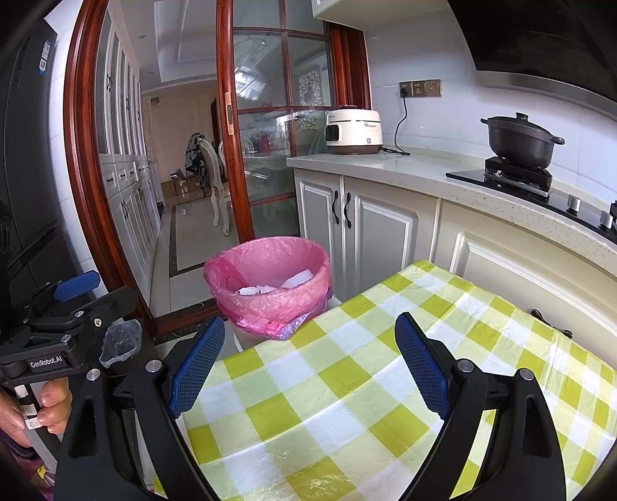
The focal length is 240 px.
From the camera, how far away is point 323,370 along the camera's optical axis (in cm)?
30.8

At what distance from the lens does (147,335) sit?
0.834 metres

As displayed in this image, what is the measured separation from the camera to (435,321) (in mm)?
361

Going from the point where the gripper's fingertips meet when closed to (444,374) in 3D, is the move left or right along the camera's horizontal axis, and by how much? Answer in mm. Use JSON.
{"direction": "right", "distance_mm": 49}

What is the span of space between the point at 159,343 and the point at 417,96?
190.1cm

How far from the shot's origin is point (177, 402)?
0.210 ft

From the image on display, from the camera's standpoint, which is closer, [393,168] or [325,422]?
[325,422]

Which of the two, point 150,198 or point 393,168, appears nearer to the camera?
point 393,168

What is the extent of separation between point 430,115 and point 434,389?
3.980 ft

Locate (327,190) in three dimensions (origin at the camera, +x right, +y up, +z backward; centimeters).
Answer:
(6.3, 24.4, -89.2)

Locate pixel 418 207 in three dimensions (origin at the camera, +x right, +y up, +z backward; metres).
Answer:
(0.275, 0.119, -0.554)

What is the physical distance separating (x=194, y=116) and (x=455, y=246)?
5.654m

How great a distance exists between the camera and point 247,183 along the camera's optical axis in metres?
1.149

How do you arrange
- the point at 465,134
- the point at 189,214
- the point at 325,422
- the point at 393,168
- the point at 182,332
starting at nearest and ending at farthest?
the point at 325,422 → the point at 393,168 → the point at 465,134 → the point at 182,332 → the point at 189,214

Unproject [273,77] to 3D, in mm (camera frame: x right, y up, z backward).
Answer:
(-193, 916, -975)

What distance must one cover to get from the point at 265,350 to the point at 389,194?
51.5 cm

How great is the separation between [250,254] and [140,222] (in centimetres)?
182.0

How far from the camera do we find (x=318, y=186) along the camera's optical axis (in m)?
0.939

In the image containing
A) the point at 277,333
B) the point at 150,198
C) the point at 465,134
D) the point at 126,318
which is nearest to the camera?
the point at 277,333

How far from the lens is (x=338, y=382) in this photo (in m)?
0.288

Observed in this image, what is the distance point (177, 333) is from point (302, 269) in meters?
1.036

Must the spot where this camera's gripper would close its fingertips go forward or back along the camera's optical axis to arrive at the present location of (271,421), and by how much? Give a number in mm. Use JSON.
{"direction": "forward", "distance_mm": 111}

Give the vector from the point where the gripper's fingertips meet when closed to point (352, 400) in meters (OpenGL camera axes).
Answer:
(0.052, -0.151, -0.131)

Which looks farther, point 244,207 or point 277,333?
point 244,207

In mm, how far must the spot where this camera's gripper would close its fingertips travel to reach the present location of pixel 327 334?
262

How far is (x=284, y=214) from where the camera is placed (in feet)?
4.420

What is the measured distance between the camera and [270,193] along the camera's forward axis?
1.246 metres
